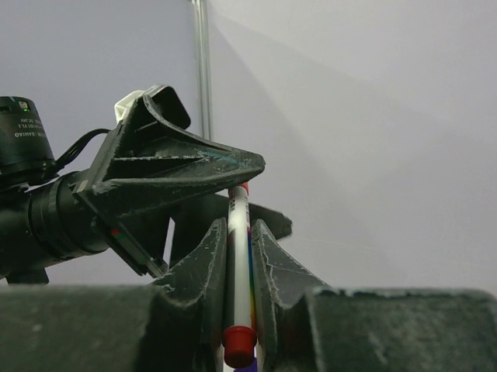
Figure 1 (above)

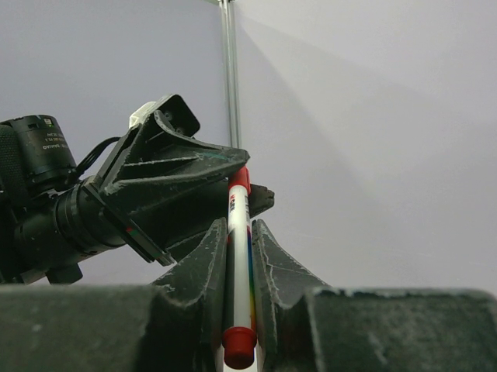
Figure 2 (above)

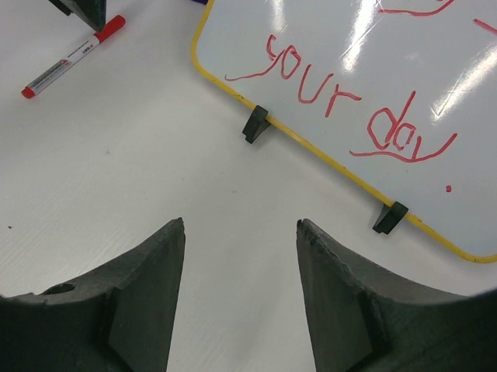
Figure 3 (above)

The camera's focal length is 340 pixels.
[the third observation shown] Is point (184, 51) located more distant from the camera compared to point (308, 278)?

Yes

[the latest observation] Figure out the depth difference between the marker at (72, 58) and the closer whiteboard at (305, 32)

6.7 centimeters

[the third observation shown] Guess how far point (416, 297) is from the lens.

6.5 centimeters

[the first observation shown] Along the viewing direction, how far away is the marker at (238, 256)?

11.9 centimeters

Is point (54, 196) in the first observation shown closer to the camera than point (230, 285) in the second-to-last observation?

No

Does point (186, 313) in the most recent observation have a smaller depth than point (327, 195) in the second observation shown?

Yes

